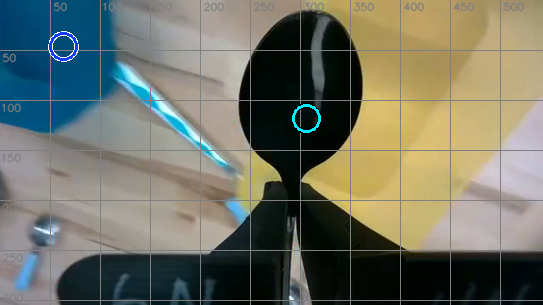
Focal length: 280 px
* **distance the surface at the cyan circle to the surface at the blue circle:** 0.242 m
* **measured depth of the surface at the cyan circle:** 0.095 m
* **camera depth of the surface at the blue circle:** 0.229 m
